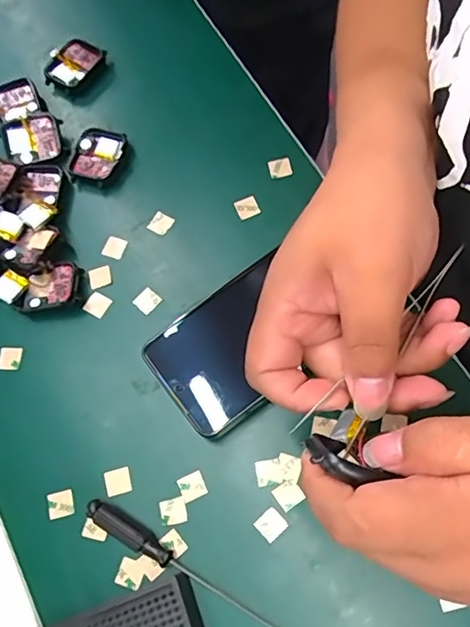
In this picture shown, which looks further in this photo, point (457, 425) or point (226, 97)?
point (226, 97)

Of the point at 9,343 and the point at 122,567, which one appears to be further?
the point at 9,343

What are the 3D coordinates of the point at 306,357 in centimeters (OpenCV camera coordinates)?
(3.5, 2.2, 24.2)

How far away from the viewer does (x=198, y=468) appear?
12.64 inches

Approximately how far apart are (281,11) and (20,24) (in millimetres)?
229

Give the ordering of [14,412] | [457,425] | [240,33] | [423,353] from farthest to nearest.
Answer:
[240,33] → [14,412] → [423,353] → [457,425]

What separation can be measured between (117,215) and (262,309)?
0.669 feet

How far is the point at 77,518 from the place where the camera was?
32.2 cm

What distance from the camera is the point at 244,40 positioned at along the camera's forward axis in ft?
1.686

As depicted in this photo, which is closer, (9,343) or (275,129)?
(9,343)

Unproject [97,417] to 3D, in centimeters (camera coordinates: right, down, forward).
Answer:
(-8.8, 7.0, 34.5)

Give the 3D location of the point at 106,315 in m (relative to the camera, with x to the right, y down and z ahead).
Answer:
(-0.087, 0.004, 0.375)

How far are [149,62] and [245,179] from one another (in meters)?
0.146

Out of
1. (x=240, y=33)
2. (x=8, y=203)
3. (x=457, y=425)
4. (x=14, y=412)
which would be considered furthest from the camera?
(x=240, y=33)

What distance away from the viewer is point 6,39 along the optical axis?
49.7 centimetres

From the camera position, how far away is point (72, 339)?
370mm

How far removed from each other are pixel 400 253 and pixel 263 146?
0.229 m

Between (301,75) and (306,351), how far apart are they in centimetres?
42.0

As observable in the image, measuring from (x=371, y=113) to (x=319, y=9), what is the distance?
0.345m

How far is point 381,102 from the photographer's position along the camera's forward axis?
255mm

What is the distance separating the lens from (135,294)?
377mm

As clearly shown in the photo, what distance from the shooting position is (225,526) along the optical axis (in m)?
0.303

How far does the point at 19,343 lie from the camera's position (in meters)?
0.376
